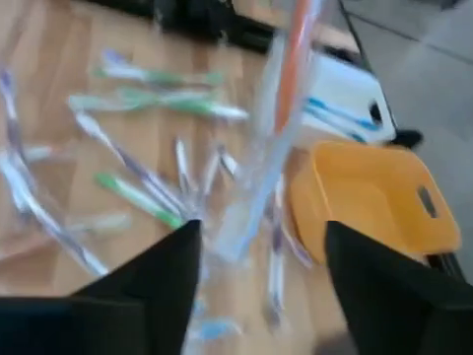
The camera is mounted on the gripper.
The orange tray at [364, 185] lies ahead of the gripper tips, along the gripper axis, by 36.5 cm.
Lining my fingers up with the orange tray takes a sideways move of 19.1 cm right.
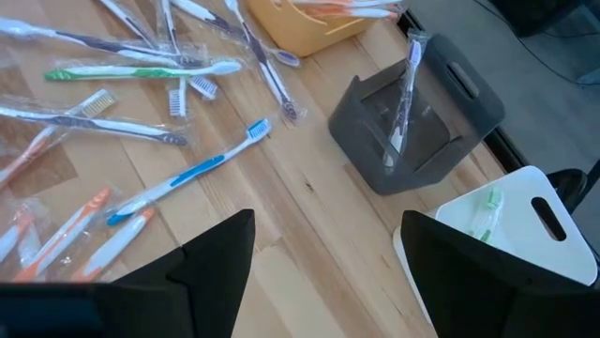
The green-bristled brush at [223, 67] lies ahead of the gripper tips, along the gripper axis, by 26.4 cm.
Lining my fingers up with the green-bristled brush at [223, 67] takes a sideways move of 9.7 cm left.
